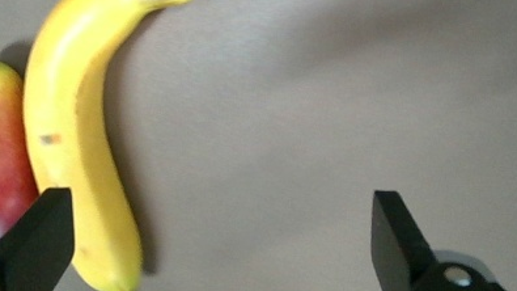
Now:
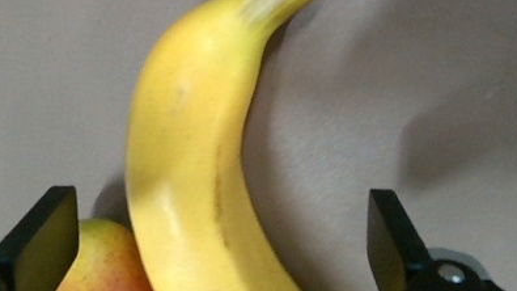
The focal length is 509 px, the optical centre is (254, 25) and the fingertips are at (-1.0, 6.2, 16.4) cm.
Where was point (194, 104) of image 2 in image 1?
[89, 30]
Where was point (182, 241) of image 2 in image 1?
[51, 101]
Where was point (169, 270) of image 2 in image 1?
[37, 112]
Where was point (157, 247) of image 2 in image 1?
[35, 97]
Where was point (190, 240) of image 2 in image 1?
[56, 102]
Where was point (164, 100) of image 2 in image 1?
[71, 21]
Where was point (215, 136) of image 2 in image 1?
[94, 53]
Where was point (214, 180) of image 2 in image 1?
[83, 76]
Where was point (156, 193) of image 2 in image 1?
[46, 68]
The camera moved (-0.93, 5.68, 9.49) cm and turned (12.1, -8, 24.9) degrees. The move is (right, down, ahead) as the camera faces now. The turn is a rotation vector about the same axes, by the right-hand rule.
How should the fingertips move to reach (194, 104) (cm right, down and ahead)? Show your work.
In image 1: (89, 30)
Lens distortion: small
Without the rotation = (89, 30) rotated by (-12.1, 8, -24.9) degrees = (199, 189)
Shift in y = 189 - 104 = 85 px
Pixels from centre = 189 - 25 = 164 px
Depth = (focal length * move down - pixels from centre * move ahead) / shift = (509 * 5.68 - 164 * 9.49) / 85 = (2891.12 - 1556.36) / 85 = 1334.76 / 85 = 15.7 cm
Right of the camera = (x - centre x) * depth / focal length = (194 - 254) * 15.7 / 509 = -1.9 cm
Down from the camera = (y - centre y) * depth / focal length = (104 - 25) * 15.7 / 509 = 2.4 cm
From the fingertips = (right, down, depth) - fingertips = (-1.9, 2.4, 15.7) - (-1.0, 6.2, 16.4) = (-0.9, -3.8, -0.7) cm
If I closed now, would that point be between the fingertips? no
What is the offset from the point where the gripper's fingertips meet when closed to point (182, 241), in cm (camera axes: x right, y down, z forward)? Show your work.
In image 1: (51, 101)
Lens distortion: small
Without the rotation = (51, 101) rotated by (-12.1, 8, -24.9) degrees = (191, 275)
Shift in y = 275 - 241 = 34 px
Pixels from centre = 275 - 25 = 250 px
Depth = (focal length * move down - pixels from centre * move ahead) / shift = (509 * 5.68 - 250 * 9.49) / 34 = (2891.12 - 2372.5) / 34 = 518.62 / 34 = 15.3 cm
Right of the camera = (x - centre x) * depth / focal length = (182 - 254) * 15.3 / 509 = -2.2 cm
Down from the camera = (y - centre y) * depth / focal length = (241 - 25) * 15.3 / 509 = 6.5 cm
From the fingertips = (right, down, depth) - fingertips = (-2.2, 6.5, 15.3) - (-1.0, 6.2, 16.4) = (-1.2, 0.3, -1.1) cm
If I closed now, would that point be between the fingertips? yes
